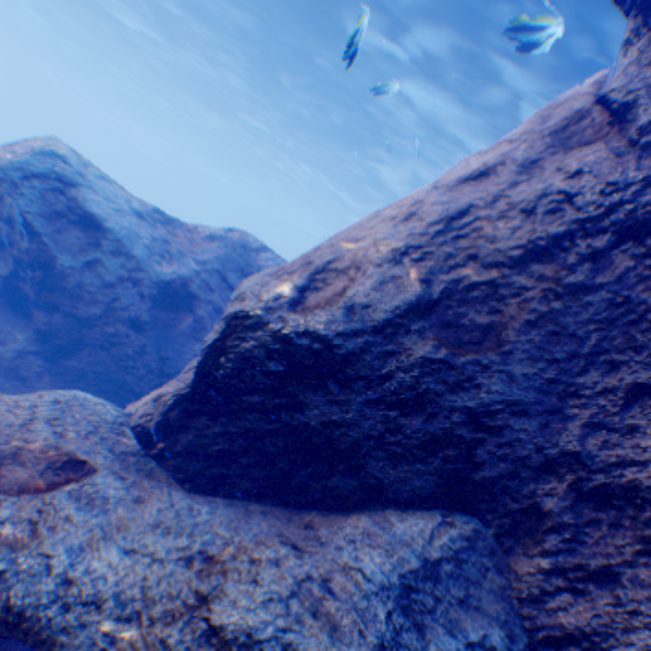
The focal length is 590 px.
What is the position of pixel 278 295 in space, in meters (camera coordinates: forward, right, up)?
(4.18, -0.30, 0.18)

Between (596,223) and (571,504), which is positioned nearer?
(571,504)

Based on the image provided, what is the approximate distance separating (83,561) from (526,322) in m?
3.05

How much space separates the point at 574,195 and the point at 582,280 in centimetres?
61

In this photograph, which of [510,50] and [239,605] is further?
[510,50]

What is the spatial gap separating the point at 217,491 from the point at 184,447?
0.42 m

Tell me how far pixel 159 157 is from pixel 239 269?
80.0 meters

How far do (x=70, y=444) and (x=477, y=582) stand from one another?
3.10m

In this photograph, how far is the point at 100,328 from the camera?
7.88 meters

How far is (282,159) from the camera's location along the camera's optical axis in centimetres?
4096

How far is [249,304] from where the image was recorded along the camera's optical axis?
4255mm

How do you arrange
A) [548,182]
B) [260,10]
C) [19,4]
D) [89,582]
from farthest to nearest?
[19,4] → [260,10] → [548,182] → [89,582]

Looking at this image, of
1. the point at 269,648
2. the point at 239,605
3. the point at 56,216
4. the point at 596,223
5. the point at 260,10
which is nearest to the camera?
the point at 269,648

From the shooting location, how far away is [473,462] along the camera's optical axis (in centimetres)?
366

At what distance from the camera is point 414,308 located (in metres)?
3.84

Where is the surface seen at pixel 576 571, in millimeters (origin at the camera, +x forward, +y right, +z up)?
(3226, 1514, -1481)

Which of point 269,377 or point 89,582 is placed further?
point 269,377

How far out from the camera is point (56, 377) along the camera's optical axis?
854 cm

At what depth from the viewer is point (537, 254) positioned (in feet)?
12.9

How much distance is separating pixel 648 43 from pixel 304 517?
161 inches

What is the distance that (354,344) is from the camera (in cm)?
388

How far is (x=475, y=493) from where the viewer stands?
3.67 metres

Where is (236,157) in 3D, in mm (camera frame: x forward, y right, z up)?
(50300, -6681, 12887)
